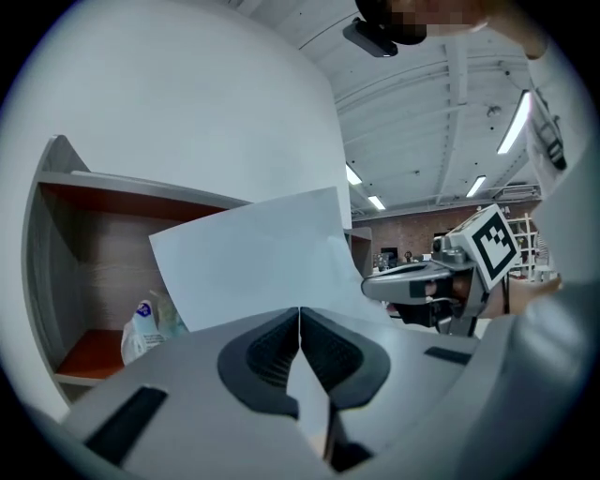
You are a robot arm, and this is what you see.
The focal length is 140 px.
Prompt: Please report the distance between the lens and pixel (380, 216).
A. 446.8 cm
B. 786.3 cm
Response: A. 446.8 cm

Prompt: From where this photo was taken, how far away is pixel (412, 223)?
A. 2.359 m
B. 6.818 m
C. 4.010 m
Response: C. 4.010 m

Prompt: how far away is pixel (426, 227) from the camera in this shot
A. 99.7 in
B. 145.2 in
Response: B. 145.2 in

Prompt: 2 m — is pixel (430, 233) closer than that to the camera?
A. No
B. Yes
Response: A. No

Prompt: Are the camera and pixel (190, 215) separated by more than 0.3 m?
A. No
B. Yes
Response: A. No

